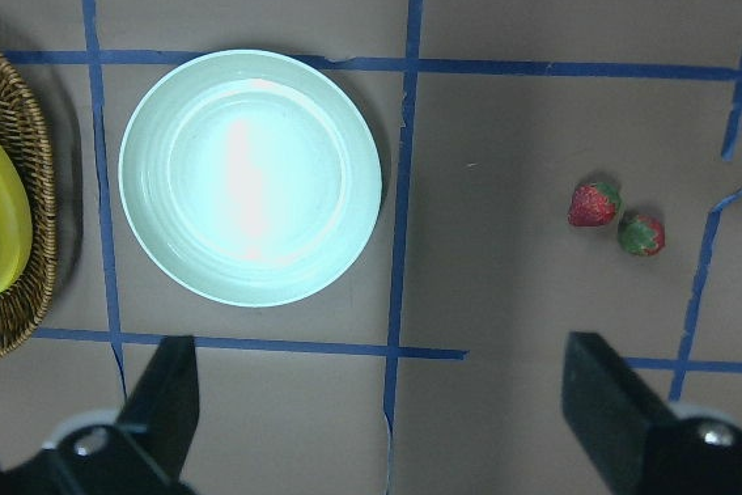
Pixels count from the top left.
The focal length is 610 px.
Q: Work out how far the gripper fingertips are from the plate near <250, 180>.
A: It's 33 centimetres.
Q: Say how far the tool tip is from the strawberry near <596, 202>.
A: The strawberry near <596, 202> is 34 centimetres away.
